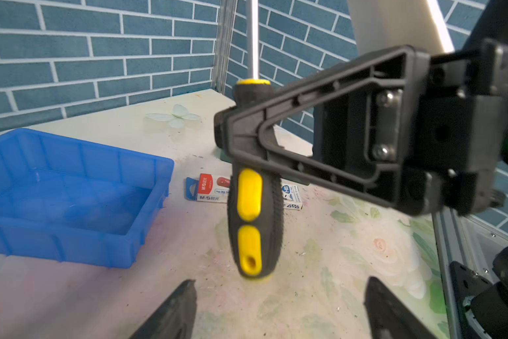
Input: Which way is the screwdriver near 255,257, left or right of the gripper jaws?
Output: Left.
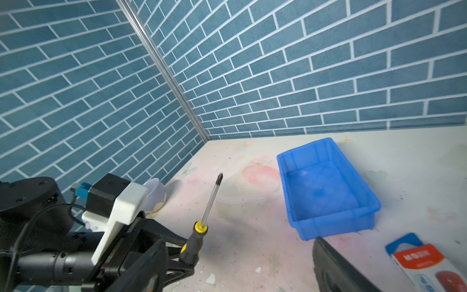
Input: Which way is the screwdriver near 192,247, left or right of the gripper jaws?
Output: Left.
